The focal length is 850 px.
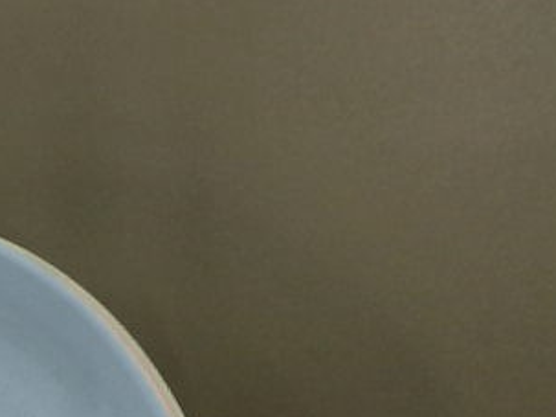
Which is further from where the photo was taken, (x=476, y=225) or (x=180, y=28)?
(x=180, y=28)

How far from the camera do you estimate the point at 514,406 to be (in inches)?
9.21

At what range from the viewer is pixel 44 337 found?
0.23 m

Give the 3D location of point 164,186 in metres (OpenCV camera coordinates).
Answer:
(-0.035, -0.007, 0.261)

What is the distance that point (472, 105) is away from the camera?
25.9 centimetres

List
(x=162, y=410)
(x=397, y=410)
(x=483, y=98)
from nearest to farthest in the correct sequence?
(x=162, y=410), (x=397, y=410), (x=483, y=98)

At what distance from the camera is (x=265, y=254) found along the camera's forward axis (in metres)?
0.25

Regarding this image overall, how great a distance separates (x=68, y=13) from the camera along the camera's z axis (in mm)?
282

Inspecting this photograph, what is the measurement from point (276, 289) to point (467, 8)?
0.10 meters

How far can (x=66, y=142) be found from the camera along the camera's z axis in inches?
10.58

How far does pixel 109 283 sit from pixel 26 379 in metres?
0.04

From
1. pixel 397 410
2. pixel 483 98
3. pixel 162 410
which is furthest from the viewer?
pixel 483 98

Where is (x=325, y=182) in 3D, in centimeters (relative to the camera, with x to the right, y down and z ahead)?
(1.4, -0.8, 25.7)

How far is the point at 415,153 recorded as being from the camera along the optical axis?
0.842ft

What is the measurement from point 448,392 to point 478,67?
3.78 inches

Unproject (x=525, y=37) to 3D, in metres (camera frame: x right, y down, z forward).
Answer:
(0.073, -0.051, 0.263)

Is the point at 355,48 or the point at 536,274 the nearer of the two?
the point at 536,274

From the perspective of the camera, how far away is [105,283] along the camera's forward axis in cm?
25.3

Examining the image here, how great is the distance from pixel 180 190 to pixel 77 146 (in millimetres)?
38

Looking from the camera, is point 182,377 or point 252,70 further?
point 252,70

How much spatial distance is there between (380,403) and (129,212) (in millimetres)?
93

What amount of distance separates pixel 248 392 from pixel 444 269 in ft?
0.21

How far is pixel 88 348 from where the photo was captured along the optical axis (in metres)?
0.22
